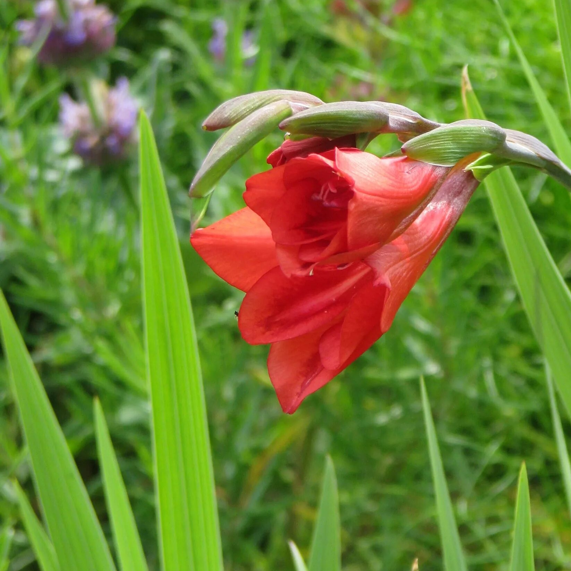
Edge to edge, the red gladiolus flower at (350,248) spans 2.4 in.
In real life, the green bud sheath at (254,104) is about 1.1 in long.
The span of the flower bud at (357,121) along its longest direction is 1.4 in.
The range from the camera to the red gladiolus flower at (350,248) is 13.7 in.
